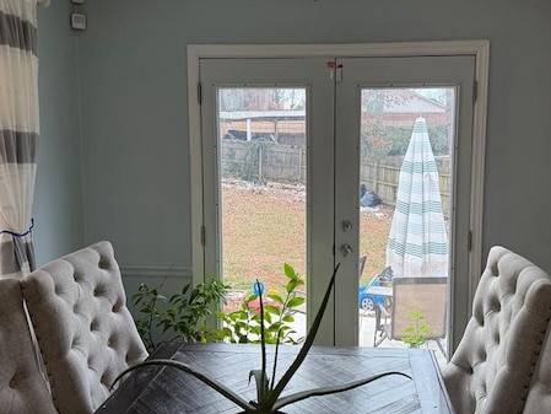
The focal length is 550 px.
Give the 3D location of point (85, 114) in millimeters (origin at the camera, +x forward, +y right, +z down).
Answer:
(3059, -1038, -506)

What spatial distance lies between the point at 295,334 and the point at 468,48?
1.79 metres

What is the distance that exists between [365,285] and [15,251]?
1.69 metres

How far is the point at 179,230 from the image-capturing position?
3.06 metres

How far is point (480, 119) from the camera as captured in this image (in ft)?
8.86

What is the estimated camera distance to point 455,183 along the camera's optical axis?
9.09 ft

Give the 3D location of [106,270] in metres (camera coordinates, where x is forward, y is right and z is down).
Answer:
(2.00, -0.60, 0.23)

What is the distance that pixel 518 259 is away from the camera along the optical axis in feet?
5.85

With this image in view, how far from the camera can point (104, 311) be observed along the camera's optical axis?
75.5 inches

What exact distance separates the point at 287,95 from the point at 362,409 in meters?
1.79

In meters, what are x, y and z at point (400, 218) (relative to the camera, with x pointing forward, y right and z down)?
(2.86, 0.67, 0.06)

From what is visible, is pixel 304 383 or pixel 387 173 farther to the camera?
pixel 387 173

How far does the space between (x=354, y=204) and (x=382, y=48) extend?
0.82 m

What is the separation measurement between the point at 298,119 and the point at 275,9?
0.58 meters

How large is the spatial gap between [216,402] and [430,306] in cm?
168

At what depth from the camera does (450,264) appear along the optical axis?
2847mm

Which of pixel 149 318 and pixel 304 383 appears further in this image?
pixel 149 318

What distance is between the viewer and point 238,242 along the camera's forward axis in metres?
3.04

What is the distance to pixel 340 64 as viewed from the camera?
278 cm

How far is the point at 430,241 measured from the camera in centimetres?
285

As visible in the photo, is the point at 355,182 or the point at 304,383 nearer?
the point at 304,383
